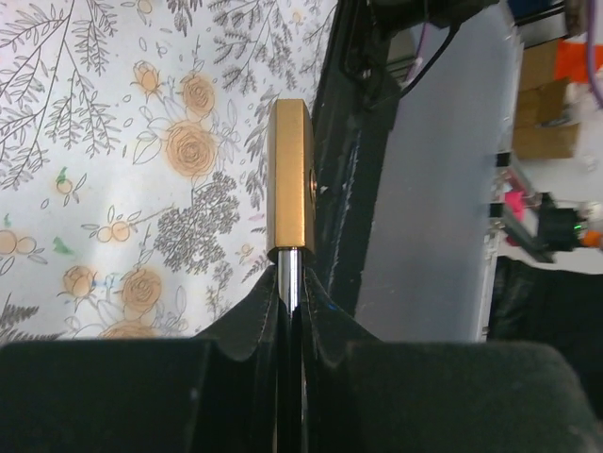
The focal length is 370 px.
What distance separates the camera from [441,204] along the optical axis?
56.9cm

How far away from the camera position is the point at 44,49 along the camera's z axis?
0.677ft

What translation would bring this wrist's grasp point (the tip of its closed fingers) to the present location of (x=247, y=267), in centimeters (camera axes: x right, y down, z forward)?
(-3.8, 1.4, 16.2)

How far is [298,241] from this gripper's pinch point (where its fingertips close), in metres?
0.049

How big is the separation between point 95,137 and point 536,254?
993mm

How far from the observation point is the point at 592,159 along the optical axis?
73.38 inches

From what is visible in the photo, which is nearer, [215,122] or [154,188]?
[154,188]

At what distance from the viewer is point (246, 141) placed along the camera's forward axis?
0.306m

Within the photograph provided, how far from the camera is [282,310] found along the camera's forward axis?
0.104m

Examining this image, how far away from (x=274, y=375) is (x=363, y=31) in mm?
406

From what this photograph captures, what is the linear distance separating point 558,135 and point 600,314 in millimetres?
1355

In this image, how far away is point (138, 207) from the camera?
9.71 inches

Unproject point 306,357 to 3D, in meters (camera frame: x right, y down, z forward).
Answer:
(0.003, 0.032, 0.094)

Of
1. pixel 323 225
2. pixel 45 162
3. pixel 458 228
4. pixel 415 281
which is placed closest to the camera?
pixel 45 162

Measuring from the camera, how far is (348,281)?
1.341 feet

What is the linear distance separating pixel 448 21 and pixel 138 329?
395 mm

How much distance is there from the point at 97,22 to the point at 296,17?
18.2 centimetres

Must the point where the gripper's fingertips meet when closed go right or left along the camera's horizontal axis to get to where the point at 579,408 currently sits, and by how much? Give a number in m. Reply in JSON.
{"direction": "right", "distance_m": 0.025}

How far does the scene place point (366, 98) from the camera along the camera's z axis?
1.381 ft

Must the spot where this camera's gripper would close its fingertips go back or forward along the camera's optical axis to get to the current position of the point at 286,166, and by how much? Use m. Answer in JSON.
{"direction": "back", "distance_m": 0.043}

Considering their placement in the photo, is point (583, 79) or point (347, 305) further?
point (583, 79)

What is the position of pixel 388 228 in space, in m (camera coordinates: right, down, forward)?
(0.119, -0.001, 0.464)

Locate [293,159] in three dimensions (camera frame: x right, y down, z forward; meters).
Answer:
(0.000, -0.020, 0.107)

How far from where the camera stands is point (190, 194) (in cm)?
27.3

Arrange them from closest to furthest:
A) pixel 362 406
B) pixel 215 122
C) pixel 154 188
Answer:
pixel 362 406
pixel 154 188
pixel 215 122

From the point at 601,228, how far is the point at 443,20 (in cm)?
76.4

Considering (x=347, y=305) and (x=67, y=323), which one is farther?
(x=347, y=305)
